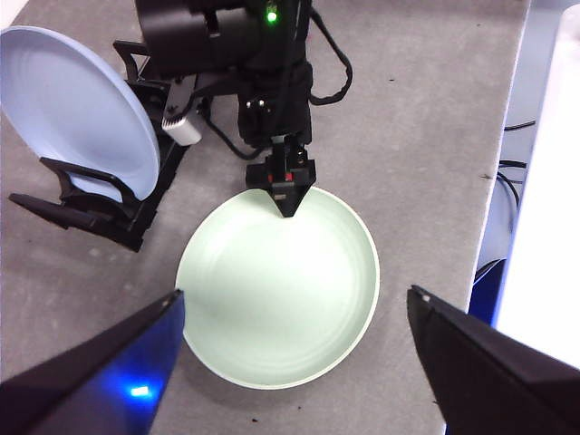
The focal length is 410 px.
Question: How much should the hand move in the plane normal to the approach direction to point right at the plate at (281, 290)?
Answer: Left: 1.5 cm, then down: 13.9 cm

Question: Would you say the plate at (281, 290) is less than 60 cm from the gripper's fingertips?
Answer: Yes

